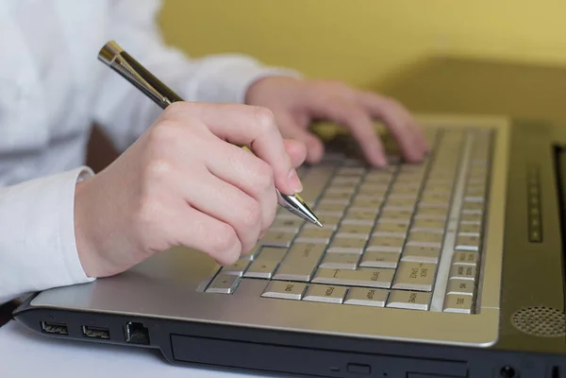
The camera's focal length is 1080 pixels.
Operator: Give the true size of the silver pen seen at (170, 97) along its longest axis. Answer in cm. Round it. Don't use digits.
Robot: fourteen centimetres
Operator: The keyboard key seen at (356, 277) — real length? Answer in cm. Round it. Don't use digits.
Robot: four centimetres
